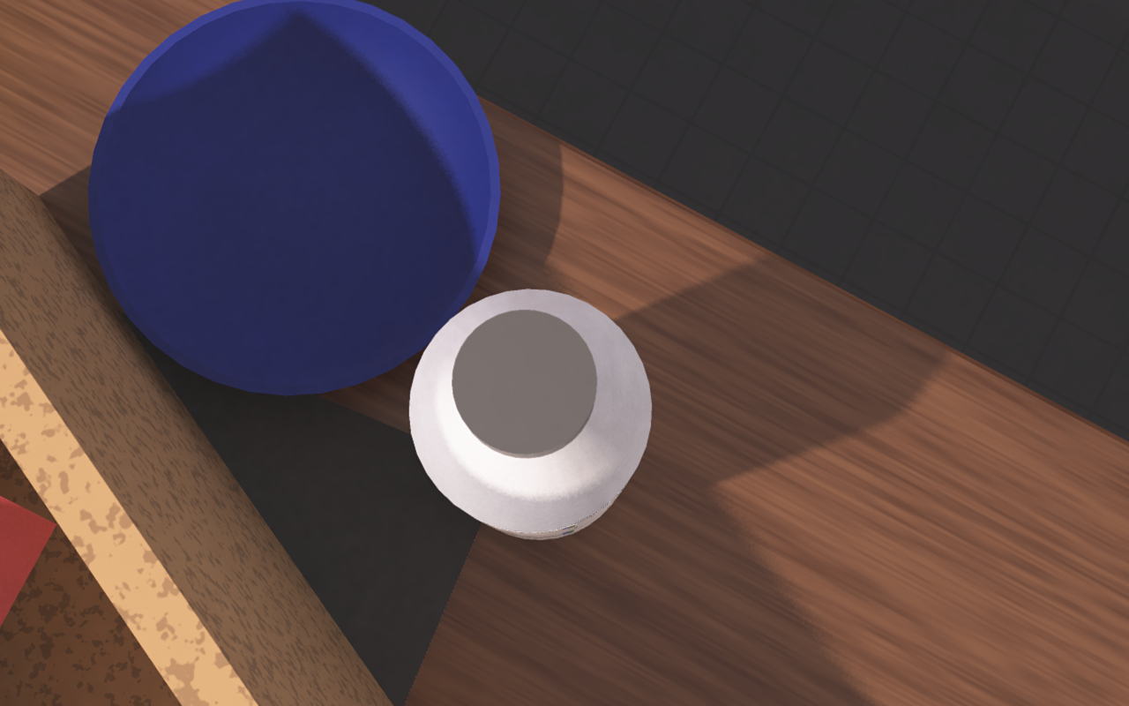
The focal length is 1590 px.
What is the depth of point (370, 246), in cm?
51.7
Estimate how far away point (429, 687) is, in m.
0.504
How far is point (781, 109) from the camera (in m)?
1.278
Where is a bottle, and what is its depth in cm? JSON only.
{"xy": [531, 412], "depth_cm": 32.6}
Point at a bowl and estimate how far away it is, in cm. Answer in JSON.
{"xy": [294, 194], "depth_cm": 52.0}
